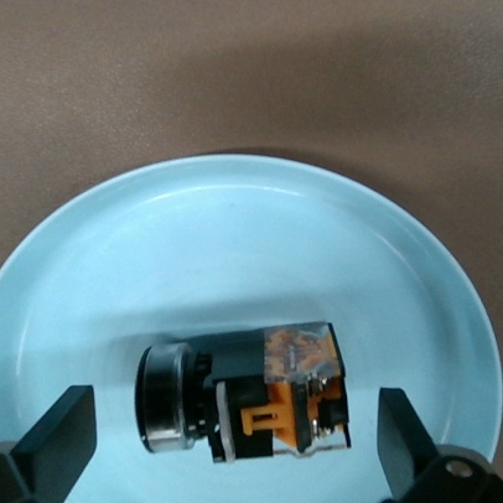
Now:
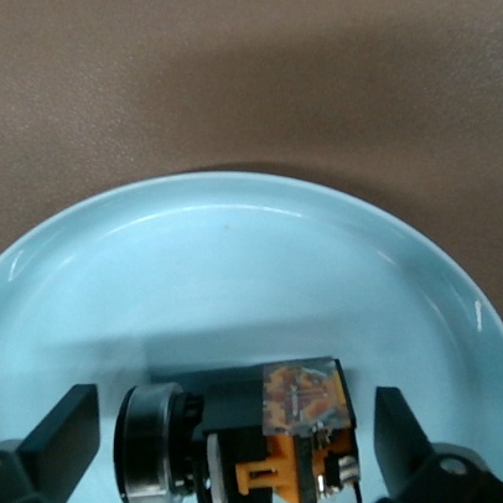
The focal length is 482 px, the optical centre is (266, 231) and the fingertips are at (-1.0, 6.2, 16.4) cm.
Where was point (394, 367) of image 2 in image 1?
[382, 332]
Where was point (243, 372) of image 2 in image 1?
[246, 334]
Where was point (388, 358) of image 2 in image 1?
[376, 324]
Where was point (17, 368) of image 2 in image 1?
[46, 336]
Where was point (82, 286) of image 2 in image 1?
[103, 259]
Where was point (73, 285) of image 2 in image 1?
[95, 258]
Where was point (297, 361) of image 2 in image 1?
[295, 325]
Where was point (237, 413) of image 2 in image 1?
[242, 365]
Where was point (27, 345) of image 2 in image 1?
[54, 313]
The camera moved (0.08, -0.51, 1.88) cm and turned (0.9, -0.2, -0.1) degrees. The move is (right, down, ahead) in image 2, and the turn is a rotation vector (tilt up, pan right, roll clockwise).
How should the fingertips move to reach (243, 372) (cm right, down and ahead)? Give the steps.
Match in image 1: (246, 334)
Lens distortion: small
Corrected for the turn = (246, 334) rotated by (-0.9, 0.2, 0.1) degrees = (247, 342)
Shift in y = 342 − 372 = -30 px
Pixels from centre = 342 − 231 = 111 px
Depth = (focal length × move down − pixels from centre × move ahead) / shift = (482 × (-0.51) − 111 × 1.88) / (-30) = (-245.82 − 208.68) / (-30) = -454.5 / (-30) = 15.2 cm
Right of the camera = (x − centre x) × depth / focal length = (243 − 266) × 15.2 / 482 = -0.7 cm
Down from the camera = (y − centre y) × depth / focal length = (372 − 231) × 15.2 / 482 = 4.4 cm
From the fingertips = (right, down, depth) − fingertips = (-0.7, 4.4, 15.2) − (-1.0, 6.2, 16.4) = (0.3, -1.8, -1.2) cm
Is that point where the fingertips would close? no
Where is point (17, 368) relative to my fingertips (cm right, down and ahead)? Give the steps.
Match in image 1: (46, 336)
Lens distortion: small
Corrected for the turn = (46, 336) rotated by (-0.9, 0.2, 0.1) degrees = (47, 343)
Shift in x = 47 − 17 = 30 px
Pixels from centre = 47 − 266 = -219 px
Depth = (focal length × move right − pixels from centre × move ahead) / shift = (482 × 0.08 − (-219) × 1.88) / 30 = (38.56 − (-411.72)) / 30 = 450.28 / 30 = 15.0 cm
Right of the camera = (x − centre x) × depth / focal length = (17 − 266) × 15.0 / 482 = -7.7 cm
Down from the camera = (y − centre y) × depth / focal length = (368 − 231) × 15.0 / 482 = 4.3 cm
From the fingertips = (right, down, depth) − fingertips = (-7.7, 4.3, 15.0) − (-1.0, 6.2, 16.4) = (-6.7, -1.9, -1.4) cm
Is that point where the fingertips would close? no
